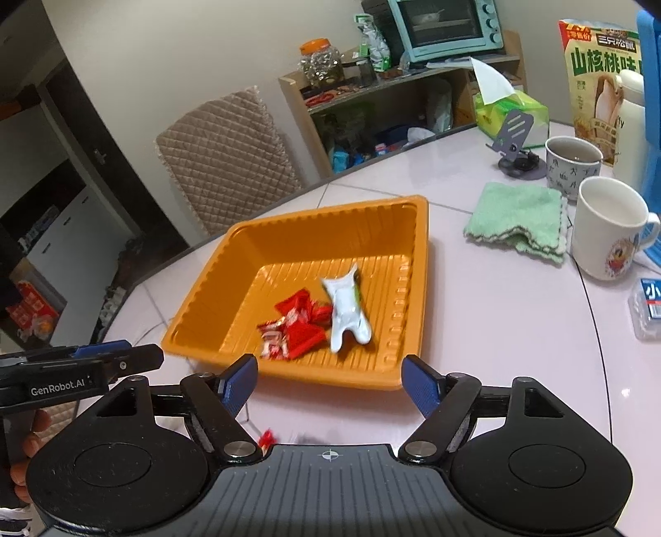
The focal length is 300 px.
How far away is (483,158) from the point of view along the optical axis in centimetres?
45.4

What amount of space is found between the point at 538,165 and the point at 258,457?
1.770 feet

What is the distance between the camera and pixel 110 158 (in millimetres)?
2240

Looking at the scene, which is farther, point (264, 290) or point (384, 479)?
point (264, 290)

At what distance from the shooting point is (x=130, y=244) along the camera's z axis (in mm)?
2637

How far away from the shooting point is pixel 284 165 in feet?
3.484

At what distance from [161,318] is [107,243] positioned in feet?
8.663

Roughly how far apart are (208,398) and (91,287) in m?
2.696

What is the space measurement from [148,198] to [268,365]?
3093 millimetres

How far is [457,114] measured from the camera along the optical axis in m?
0.991

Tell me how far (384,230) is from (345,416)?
0.209 metres

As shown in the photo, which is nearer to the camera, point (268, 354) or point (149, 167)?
point (268, 354)

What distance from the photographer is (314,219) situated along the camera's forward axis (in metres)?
0.373

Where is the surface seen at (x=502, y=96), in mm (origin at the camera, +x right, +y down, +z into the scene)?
(293, -322, 391)

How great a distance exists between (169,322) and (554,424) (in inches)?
19.78

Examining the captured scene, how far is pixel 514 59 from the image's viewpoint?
0.788m

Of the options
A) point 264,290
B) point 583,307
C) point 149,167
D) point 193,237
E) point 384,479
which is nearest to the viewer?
point 384,479

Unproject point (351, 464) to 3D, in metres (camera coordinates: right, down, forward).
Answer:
(0.004, 0.035, 0.053)

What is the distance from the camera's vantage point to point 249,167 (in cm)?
104.6

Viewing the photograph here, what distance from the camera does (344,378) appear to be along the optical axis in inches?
8.41

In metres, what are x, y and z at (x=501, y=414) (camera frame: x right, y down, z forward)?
(0.052, 0.039, 0.077)

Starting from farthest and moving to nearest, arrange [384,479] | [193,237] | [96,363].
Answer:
[193,237], [96,363], [384,479]

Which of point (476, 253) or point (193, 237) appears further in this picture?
point (193, 237)
